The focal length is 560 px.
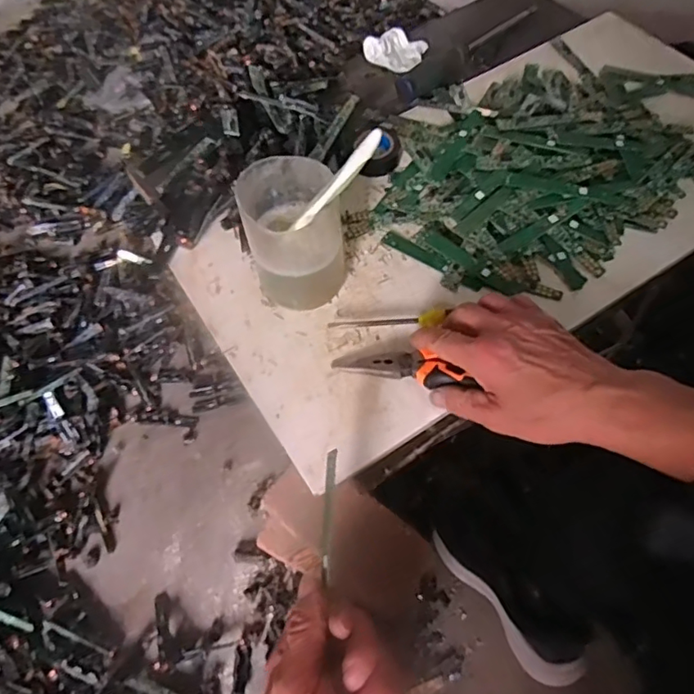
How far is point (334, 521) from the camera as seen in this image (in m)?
0.72

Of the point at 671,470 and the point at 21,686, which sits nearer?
the point at 671,470

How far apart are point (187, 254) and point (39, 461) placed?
548 mm

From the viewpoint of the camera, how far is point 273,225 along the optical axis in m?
0.45

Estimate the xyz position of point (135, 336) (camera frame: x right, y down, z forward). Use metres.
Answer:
(-0.358, -0.017, 0.950)

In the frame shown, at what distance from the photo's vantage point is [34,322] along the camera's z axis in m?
0.96

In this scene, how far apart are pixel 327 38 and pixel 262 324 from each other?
1.01m

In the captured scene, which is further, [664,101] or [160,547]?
[160,547]

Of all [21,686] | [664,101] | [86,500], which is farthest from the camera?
[86,500]

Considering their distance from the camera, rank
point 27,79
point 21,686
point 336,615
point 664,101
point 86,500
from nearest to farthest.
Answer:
point 336,615 < point 664,101 < point 21,686 < point 86,500 < point 27,79

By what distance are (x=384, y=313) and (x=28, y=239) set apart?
880 millimetres

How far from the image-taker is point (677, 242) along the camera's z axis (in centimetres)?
48.5

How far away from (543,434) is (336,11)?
1207 mm

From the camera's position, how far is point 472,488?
78.1 cm

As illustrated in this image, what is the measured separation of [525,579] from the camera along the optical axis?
2.083 feet

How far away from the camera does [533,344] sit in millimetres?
364

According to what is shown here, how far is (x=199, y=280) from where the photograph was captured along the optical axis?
0.48 m

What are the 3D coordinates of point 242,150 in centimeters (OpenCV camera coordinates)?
(-9.6, -18.1, 51.7)

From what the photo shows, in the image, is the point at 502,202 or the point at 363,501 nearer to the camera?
the point at 502,202

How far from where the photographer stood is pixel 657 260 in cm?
48.0

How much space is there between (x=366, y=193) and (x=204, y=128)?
19.1 centimetres

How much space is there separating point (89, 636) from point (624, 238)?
2.572ft

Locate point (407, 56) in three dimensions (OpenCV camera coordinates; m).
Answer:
(0.068, -0.328, 0.633)
